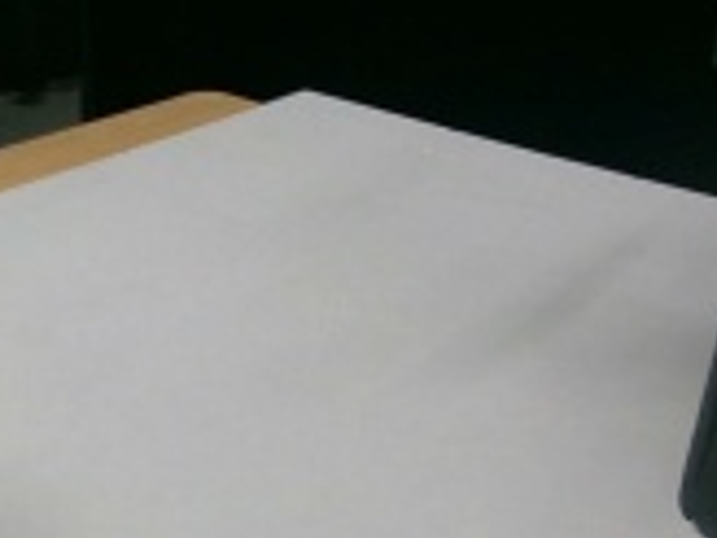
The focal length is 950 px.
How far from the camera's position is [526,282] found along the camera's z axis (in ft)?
1.623

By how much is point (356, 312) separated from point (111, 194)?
0.177 m

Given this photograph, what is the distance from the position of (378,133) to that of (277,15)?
63.5cm

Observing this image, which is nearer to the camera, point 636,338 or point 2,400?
point 2,400

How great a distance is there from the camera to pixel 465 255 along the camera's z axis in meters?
0.515

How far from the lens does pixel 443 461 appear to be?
1.162ft

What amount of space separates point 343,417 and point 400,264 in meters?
0.143

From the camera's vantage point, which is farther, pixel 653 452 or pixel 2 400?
pixel 653 452

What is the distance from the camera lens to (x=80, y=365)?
0.375 metres

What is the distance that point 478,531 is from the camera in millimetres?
323

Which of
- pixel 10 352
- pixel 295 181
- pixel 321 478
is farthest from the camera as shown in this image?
pixel 295 181

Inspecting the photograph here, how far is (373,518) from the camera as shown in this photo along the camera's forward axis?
320 mm

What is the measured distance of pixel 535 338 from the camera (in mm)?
445

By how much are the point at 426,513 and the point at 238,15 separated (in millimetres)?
1091

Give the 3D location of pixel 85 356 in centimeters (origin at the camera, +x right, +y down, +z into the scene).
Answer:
(-11.3, 3.6, 38.2)

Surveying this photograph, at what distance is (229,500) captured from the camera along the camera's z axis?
31.7 cm

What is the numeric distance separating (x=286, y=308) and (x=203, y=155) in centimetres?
19.7

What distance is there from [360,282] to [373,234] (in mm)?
60

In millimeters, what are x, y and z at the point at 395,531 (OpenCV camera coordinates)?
(12, 87, 316)

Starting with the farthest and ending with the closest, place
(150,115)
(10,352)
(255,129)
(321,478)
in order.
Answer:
(150,115) → (255,129) → (10,352) → (321,478)

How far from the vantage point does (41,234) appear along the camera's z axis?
0.479 m

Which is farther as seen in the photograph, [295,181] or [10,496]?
[295,181]

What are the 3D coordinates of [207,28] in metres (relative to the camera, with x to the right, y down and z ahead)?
(-0.217, -0.341, 1.374)
